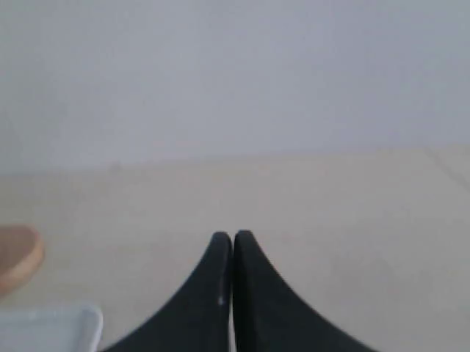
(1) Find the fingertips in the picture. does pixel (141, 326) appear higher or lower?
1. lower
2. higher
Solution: 1.
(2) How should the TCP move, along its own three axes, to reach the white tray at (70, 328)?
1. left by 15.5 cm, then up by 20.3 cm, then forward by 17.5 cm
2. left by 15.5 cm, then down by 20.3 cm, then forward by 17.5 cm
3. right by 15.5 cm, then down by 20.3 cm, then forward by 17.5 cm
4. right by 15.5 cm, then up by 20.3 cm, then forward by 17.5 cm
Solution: 2.
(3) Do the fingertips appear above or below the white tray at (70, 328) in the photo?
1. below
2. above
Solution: 2.
